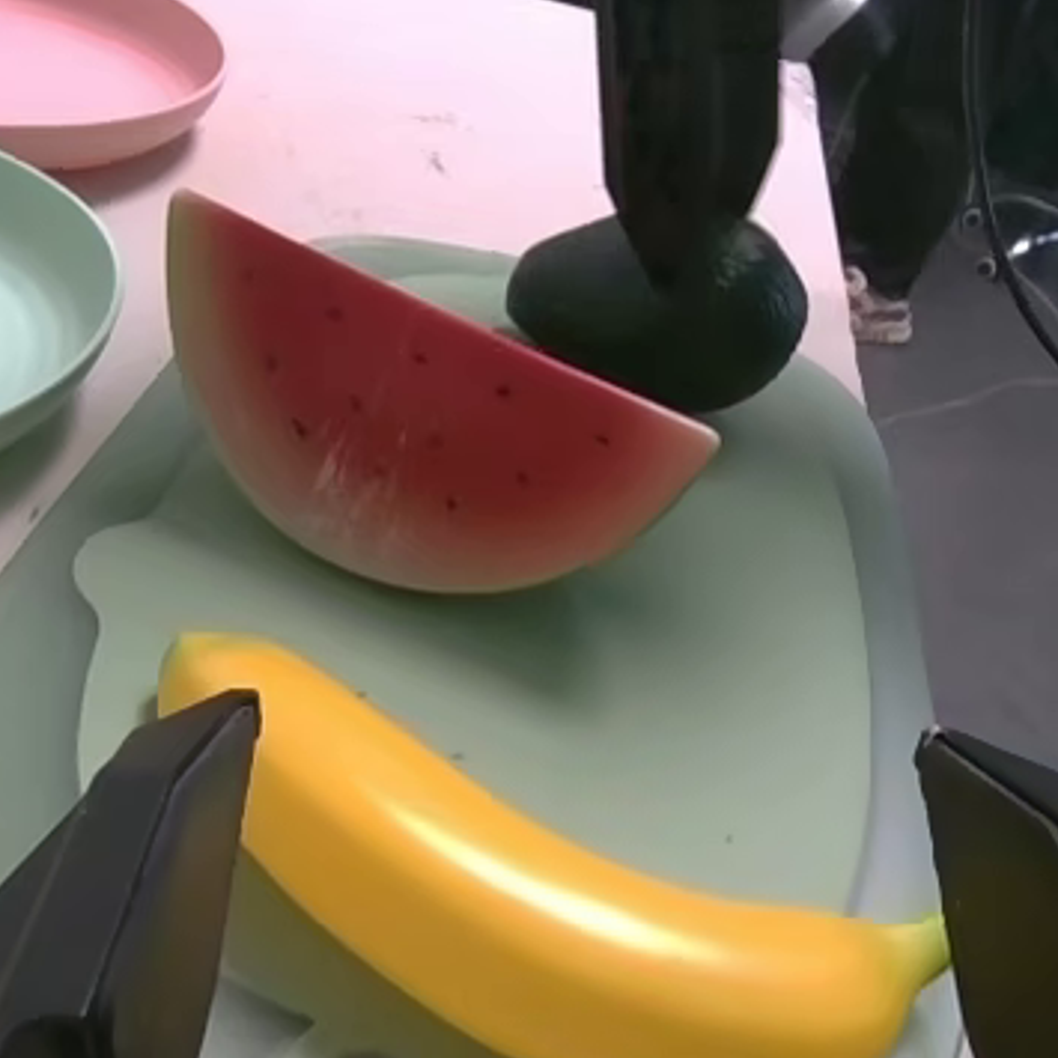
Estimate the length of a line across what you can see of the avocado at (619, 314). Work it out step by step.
True size ≈ 8.9 cm
Edges: (507, 312), (805, 319)
Apparent size = √((805 − 507)² + (319 − 312)²) = 298 px
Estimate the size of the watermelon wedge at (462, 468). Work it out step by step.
True size ≈ 11.6 cm
Edges: (173, 337), (626, 543)
Apparent size = √((626 − 173)² + (543 − 337)²) = 498 px
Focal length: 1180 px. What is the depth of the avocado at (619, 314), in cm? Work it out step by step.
Distance from the camera = focal length × true size / apparent size = 1180 × 8.9 / 298 = 35.2 cm
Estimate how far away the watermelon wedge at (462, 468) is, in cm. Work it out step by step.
Distance from the camera = focal length × true size / apparent size = 1180 × 11.6 / 498 = 27.5 cm
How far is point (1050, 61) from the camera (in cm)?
264.2
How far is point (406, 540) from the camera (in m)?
0.272
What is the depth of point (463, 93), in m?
0.552
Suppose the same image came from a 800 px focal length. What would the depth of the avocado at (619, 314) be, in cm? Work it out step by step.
Distance from the camera = focal length × true size / apparent size = 800 × 8.9 / 298 = 23.9 cm
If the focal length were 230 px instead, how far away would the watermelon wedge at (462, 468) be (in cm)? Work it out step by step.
Distance from the camera = focal length × true size / apparent size = 230 × 11.6 / 498 = 5.4 cm
